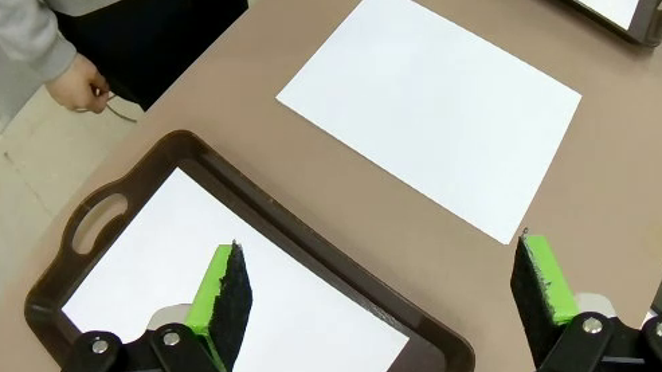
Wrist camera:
The actual length of the white sheet located at (454, 116) is close to 30.0 cm.
